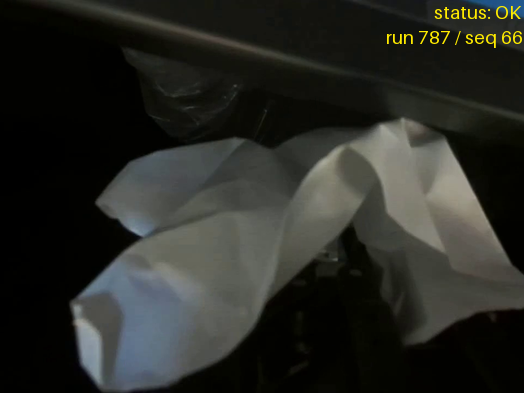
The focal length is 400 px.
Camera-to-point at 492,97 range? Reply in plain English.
Maybe 3.7in.
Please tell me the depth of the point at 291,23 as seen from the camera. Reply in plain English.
The depth is 3.6in.
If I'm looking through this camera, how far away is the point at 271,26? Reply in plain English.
I'd estimate 3.6in.
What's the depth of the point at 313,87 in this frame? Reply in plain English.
I'd say 3.9in.
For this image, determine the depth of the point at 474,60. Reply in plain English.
3.7in.
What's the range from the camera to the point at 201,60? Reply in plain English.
I'd say 3.9in.
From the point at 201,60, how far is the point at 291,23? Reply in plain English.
Around 0.9in.
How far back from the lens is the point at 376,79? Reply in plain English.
3.7in.
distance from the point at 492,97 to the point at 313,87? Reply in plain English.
roughly 1.7in
